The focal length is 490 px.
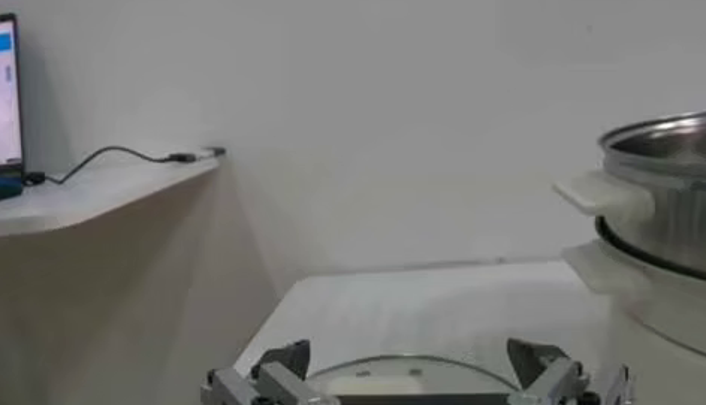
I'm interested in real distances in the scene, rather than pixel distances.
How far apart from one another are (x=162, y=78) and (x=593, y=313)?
698 mm

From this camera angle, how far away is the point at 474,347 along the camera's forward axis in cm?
52.3

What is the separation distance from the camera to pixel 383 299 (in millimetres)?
677

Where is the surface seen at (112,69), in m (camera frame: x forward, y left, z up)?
(0.801, 0.373, 0.206)

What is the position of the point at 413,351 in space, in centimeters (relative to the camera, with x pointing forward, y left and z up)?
(53.1, -6.7, -16.5)

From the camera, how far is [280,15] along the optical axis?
726 mm

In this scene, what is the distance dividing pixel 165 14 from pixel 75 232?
1.313ft

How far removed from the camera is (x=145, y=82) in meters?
0.79

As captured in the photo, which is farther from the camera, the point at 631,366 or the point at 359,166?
the point at 359,166

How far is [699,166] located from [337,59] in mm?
531

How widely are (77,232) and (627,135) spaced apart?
2.792 feet

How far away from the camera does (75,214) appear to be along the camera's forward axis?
0.49 m

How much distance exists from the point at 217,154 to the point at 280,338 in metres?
0.32

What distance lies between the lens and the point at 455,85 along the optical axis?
2.283 ft

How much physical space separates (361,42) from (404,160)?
0.583 feet

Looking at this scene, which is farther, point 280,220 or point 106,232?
point 106,232

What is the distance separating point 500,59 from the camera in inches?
26.53

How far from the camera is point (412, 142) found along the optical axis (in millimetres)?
728

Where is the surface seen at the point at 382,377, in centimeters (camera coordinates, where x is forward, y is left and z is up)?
(48.2, -2.9, -17.5)

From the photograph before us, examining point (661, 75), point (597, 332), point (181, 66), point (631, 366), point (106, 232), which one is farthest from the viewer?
point (106, 232)

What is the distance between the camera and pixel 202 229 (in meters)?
0.82

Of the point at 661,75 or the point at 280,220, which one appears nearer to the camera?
the point at 661,75

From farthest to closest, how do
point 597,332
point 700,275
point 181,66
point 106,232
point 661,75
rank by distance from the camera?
point 106,232
point 181,66
point 661,75
point 597,332
point 700,275
